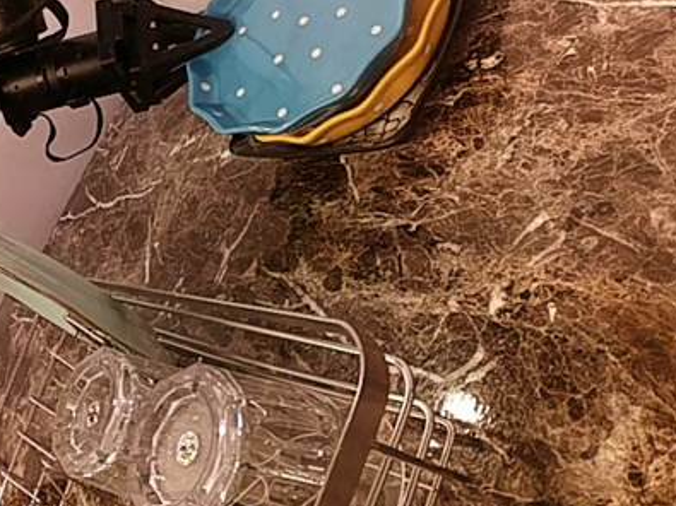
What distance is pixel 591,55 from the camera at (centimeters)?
30.4cm
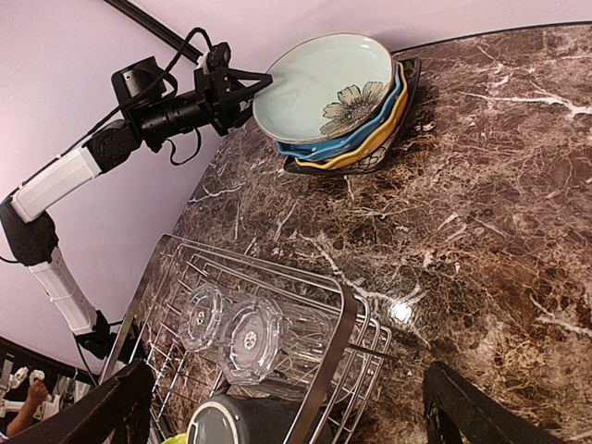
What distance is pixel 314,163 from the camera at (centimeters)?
39.1cm
